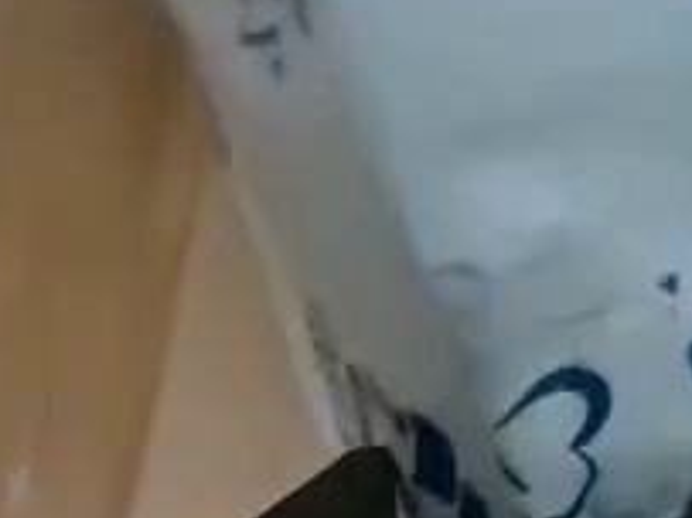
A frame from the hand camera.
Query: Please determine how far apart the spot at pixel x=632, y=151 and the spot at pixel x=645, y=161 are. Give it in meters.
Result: 0.002 m
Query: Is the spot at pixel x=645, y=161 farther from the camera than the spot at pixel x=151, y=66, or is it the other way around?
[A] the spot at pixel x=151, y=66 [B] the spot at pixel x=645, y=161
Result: [A] the spot at pixel x=151, y=66
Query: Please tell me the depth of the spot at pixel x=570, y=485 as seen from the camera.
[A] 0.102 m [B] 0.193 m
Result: [A] 0.102 m
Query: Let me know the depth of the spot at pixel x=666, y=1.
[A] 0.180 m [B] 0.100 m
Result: [B] 0.100 m
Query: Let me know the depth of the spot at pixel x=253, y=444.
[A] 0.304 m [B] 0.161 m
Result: [B] 0.161 m
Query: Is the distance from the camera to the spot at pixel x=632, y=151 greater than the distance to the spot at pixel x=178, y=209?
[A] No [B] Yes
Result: [A] No
